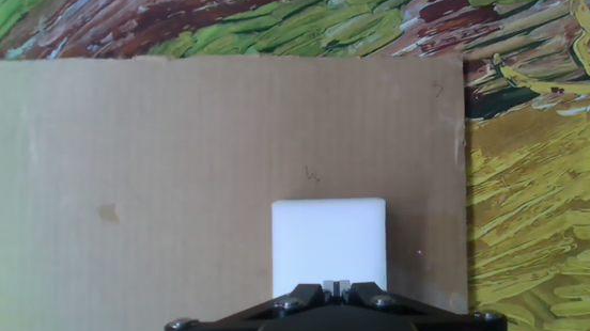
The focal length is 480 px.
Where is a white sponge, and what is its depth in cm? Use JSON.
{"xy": [328, 230], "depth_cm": 28.9}
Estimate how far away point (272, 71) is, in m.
0.33
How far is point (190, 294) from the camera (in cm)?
32.1
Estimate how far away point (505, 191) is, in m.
0.33
